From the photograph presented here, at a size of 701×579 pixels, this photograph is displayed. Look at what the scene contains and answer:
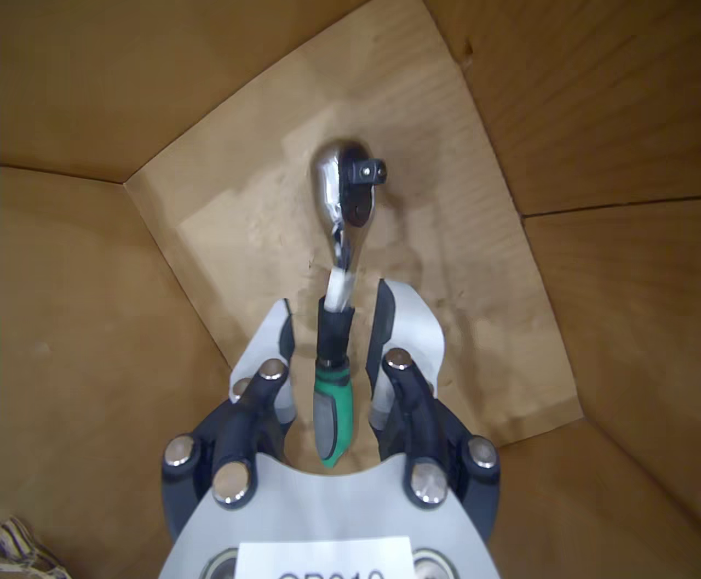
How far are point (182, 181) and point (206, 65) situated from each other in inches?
2.86

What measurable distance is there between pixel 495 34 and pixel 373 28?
70mm

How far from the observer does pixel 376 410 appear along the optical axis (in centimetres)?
8.8

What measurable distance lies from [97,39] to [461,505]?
0.184m

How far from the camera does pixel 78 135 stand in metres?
0.117

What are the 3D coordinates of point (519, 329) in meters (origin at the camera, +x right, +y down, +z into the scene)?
(0.109, 0.026, 0.161)

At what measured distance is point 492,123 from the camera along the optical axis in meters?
0.131

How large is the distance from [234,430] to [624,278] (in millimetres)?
149

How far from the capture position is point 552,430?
0.575ft

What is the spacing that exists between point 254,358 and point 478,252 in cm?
13.5

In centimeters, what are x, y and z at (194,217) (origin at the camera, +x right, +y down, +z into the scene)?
(-9.9, -4.7, 17.4)

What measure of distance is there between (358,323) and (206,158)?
5.62 inches

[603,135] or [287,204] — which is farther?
[287,204]

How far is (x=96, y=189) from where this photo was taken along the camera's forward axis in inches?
5.93

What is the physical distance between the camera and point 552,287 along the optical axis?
14.8 centimetres

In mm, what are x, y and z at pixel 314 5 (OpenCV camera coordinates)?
(-14, -136, 117)

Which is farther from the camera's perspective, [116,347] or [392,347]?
[116,347]

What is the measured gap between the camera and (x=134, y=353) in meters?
0.135

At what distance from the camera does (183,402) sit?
0.150 m

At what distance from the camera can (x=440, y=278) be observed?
0.161 meters

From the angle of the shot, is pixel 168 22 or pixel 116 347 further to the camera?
pixel 116 347
